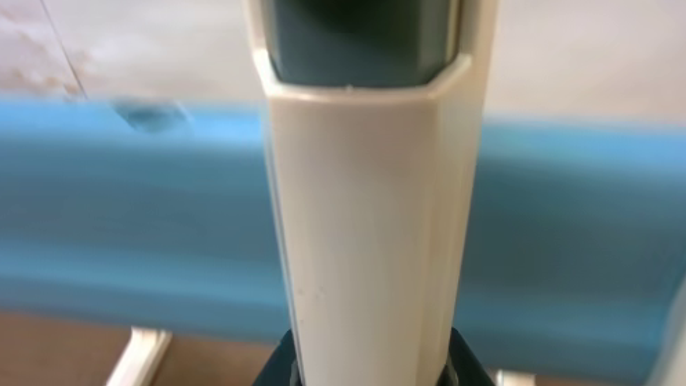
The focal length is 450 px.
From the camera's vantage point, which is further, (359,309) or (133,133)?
(133,133)

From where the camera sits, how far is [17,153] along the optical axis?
0.133 meters

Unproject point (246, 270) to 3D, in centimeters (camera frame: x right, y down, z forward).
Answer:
(-2.8, 2.3, 13.6)

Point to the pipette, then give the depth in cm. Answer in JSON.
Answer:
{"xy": [365, 248], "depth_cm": 5.6}

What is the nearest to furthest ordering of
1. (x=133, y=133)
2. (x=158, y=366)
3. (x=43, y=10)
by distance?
(x=133, y=133) < (x=158, y=366) < (x=43, y=10)

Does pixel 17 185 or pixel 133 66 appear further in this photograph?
pixel 133 66

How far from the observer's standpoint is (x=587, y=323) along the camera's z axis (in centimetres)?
11.7

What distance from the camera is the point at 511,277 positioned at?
0.116 metres

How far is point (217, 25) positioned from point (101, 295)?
30.9 cm

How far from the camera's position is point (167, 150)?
12.3 centimetres

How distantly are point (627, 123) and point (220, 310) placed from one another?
1.303 feet

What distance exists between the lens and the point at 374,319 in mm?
61

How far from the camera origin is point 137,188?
130 mm

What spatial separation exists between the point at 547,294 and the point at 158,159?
110mm

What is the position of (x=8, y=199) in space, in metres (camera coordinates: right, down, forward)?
(-0.101, 0.002, 0.142)

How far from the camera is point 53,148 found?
13.0 centimetres

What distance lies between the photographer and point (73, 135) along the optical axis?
129 millimetres

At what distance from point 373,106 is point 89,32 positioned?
0.467m
